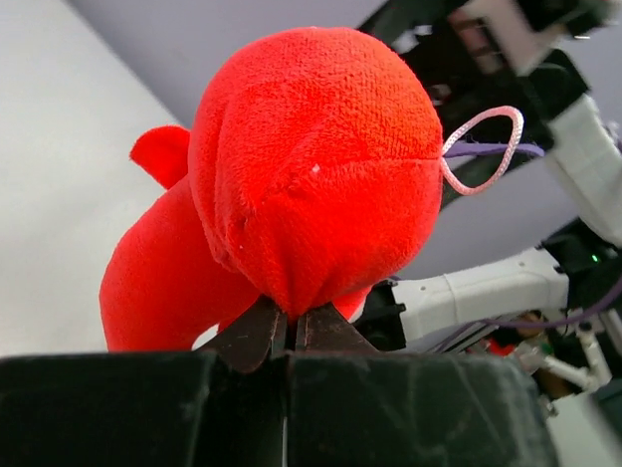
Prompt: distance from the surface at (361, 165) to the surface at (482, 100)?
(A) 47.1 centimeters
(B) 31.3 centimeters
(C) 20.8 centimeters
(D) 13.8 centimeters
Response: C

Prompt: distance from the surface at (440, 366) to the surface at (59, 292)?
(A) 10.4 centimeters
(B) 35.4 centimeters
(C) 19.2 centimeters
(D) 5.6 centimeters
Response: B

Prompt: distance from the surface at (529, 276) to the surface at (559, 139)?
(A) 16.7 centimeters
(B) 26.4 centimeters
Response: A

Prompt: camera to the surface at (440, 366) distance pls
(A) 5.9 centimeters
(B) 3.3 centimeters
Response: B

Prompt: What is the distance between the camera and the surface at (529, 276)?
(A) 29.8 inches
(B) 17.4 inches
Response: B

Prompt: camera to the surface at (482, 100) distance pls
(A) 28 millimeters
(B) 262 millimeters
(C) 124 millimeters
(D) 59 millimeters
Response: B

